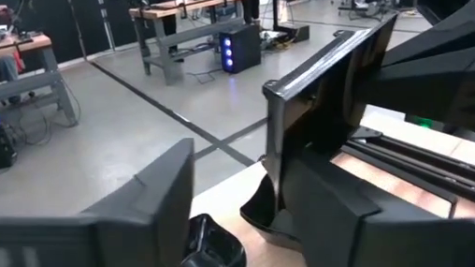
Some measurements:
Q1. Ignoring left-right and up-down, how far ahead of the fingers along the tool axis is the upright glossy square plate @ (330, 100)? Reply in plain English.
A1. About 1.0 cm.

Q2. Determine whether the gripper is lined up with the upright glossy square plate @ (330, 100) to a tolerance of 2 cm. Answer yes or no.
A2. no

